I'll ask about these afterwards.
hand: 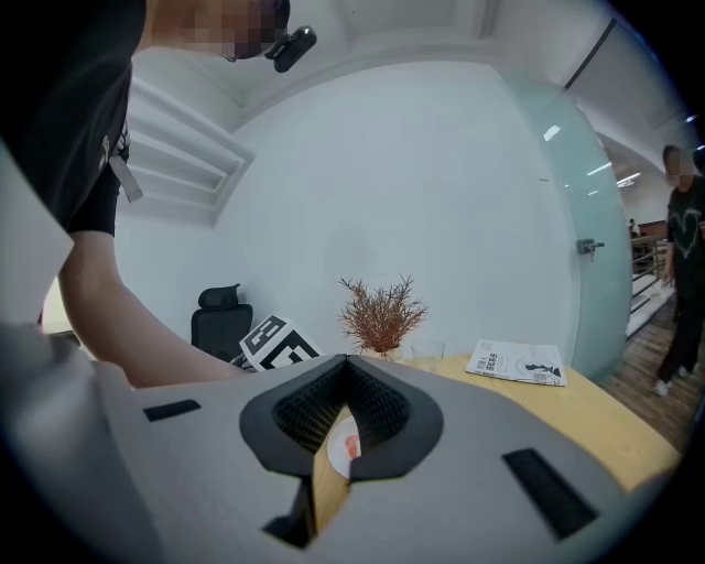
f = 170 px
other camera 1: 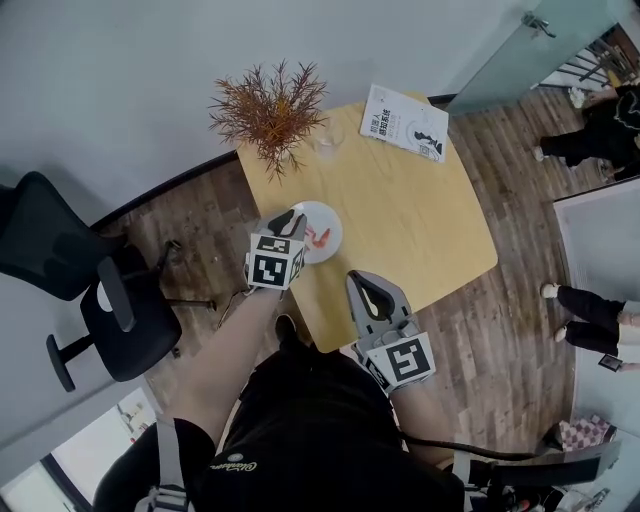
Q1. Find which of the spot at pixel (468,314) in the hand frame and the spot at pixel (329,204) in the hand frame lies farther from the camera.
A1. The spot at pixel (329,204) in the hand frame.

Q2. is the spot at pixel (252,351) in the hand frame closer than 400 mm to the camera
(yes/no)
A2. Yes.

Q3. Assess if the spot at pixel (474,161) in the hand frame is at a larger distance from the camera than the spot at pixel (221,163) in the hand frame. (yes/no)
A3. No.

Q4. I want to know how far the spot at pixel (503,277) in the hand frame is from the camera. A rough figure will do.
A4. 628 mm.

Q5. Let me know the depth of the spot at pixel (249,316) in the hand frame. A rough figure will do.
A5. 862 mm.

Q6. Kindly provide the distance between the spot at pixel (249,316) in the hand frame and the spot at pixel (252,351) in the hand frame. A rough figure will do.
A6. 874 mm.

